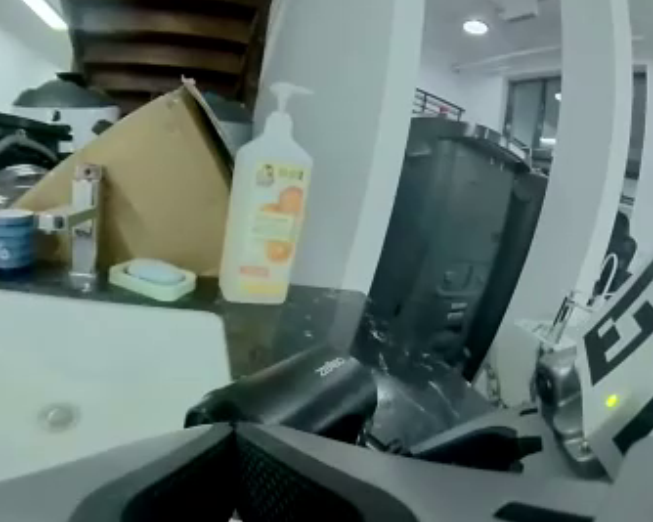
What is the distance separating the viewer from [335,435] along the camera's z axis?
0.154 meters

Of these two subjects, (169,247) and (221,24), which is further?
(221,24)

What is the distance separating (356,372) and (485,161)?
1069 millimetres

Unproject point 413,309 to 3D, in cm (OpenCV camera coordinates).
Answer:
(30.7, 16.7, 106.3)

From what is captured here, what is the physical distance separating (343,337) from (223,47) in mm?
2234

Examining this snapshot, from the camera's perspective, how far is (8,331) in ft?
0.619

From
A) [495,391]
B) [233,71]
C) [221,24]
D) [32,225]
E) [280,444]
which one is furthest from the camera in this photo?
[233,71]

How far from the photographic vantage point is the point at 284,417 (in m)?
0.137

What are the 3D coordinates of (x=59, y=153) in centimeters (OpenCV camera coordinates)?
(-95.8, -43.6, 77.5)

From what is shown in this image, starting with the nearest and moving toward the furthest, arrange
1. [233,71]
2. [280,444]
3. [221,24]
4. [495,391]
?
[280,444] → [495,391] → [221,24] → [233,71]

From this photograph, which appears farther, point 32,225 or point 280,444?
point 32,225

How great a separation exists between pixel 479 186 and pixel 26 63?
4.174 meters

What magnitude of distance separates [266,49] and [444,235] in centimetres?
218.3

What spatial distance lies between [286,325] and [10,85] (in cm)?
380.5

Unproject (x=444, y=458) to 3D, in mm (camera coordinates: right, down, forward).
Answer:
(82, 121, 170)

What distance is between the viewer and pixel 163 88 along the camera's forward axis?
187.5 cm

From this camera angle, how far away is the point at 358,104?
862 mm

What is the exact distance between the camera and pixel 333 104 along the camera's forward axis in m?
1.019

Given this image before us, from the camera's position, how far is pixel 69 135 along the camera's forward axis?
0.864m

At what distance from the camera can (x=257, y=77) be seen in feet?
7.234

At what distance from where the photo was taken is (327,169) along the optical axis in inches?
40.71

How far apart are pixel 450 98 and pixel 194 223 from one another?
5409 mm

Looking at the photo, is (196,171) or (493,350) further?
(493,350)
